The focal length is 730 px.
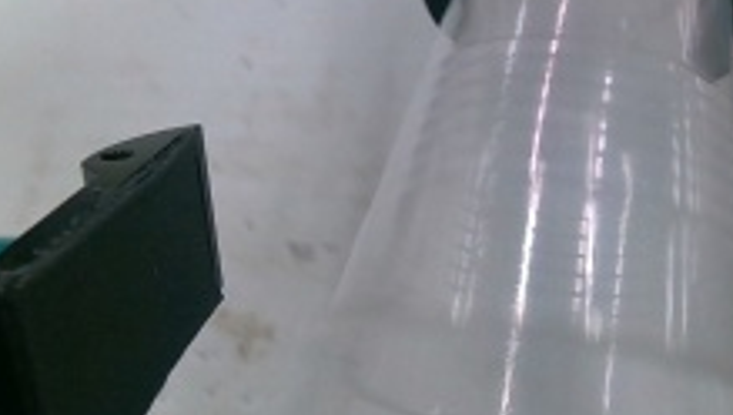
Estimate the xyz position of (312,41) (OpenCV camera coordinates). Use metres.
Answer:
(-0.021, -0.067, 0.297)

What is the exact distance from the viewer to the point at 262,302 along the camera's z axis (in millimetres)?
247

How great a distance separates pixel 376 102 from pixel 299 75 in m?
0.03

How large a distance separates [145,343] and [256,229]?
17.4 cm

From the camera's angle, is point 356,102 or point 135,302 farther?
point 356,102

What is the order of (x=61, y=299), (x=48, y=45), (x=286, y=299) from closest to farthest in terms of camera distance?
1. (x=61, y=299)
2. (x=286, y=299)
3. (x=48, y=45)

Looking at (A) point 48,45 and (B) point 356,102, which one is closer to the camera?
(B) point 356,102

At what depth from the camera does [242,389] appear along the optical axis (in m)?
0.23

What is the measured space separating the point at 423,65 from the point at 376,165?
0.05m

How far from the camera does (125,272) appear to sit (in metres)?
0.08

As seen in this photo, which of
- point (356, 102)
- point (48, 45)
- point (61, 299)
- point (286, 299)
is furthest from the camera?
point (48, 45)

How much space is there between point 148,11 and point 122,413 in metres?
0.26

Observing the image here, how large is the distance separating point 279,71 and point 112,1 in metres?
0.08

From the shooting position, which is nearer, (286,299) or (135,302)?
(135,302)

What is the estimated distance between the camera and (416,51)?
0.950ft

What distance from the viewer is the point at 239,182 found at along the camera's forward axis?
26.9cm

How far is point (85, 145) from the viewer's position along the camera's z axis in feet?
0.94

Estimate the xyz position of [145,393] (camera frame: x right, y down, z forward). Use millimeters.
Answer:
(-24, 20, 87)

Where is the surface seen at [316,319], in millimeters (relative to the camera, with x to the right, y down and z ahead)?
(-15, 35, 241)

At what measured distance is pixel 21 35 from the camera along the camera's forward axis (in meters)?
0.32

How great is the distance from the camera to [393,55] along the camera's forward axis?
0.951 feet

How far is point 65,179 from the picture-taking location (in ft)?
0.91

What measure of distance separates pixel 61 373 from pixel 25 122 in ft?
0.81
